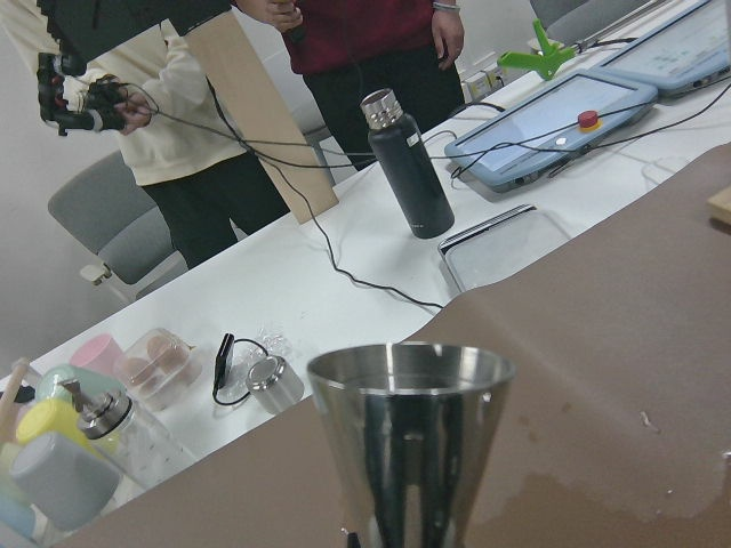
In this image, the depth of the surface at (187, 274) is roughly 111 cm.
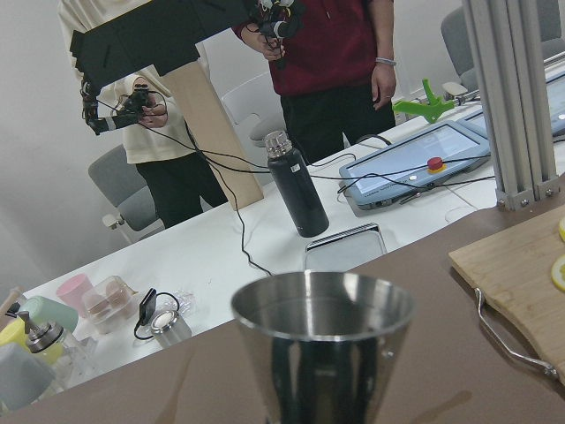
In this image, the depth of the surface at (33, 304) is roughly 73 cm.
